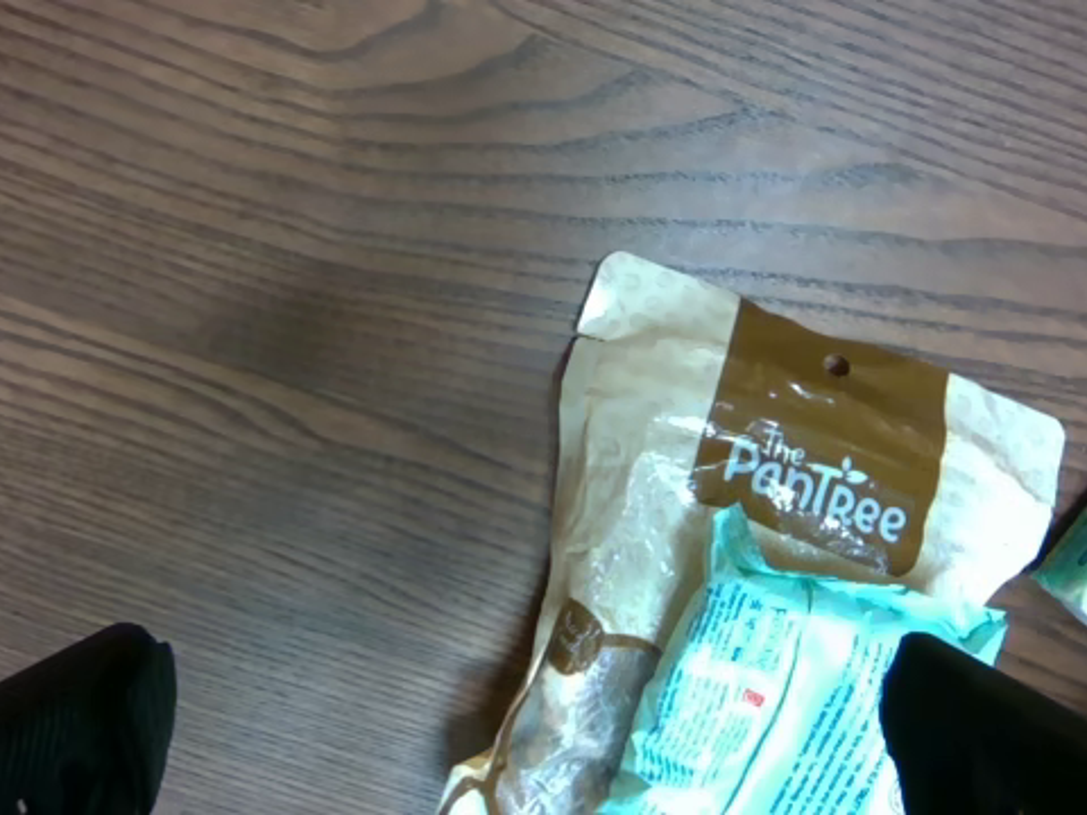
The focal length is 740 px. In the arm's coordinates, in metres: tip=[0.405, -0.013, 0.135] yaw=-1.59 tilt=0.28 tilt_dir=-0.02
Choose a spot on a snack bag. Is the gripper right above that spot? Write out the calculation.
Snack bag: at (807, 521)
Where the gripper would land: (511, 439)
Error right in the picture ≈ 0.083 m
Error up in the picture ≈ -0.015 m
Picture right, in the arm's axes = (cos(yaw), sin(yaw)) = (cos(-1.59), sin(-1.59)) = (-0.019, -1.000)
Picture up, in the arm's axes = (-sin(yaw), cos(yaw)) = (1.000, -0.019)
Move = error right · picture right + error up · picture up = 0.083 · (-0.019, -1.000) + (-0.015) · (1.000, -0.019) = (-0.017, -0.083) m
Goal = tip + move = (0.405, -0.013) + (-0.017, -0.083) = (0.388, -0.096) m
Length of the move = √((-0.017)² + (-0.083)²) = 0.085 m
Lined up (within 0.02 m)? 0.085 ≥ 0.02, so no
